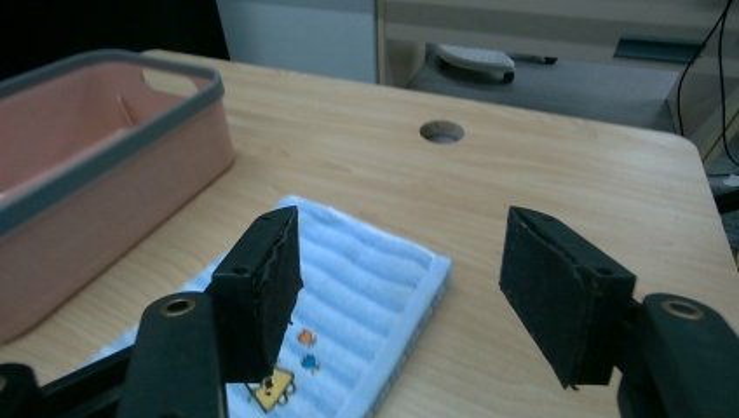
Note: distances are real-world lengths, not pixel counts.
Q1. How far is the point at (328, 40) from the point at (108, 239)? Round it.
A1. Straight-line distance, the point at (328, 40) to the point at (108, 239): 139 centimeters.

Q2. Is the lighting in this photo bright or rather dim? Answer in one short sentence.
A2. The lighting is rather dim, with muted colours.

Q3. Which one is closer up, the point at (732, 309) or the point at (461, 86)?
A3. The nearer to the camera, of the point at (732, 309) and the point at (461, 86), is the point at (732, 309).

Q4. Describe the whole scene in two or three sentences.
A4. A black two-fingered gripper reaches over a light wood-grain table. A folded light blue cloth with small cartoon designs lies on the table, and a pink bin with a grey rim stands at the left. Behind the table are a grey floor, a pale panel and some black cables.

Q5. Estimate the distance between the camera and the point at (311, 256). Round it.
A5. Seen from the camera, the point at (311, 256) lies at a depth of 27 centimeters.

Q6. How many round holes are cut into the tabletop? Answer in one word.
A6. One

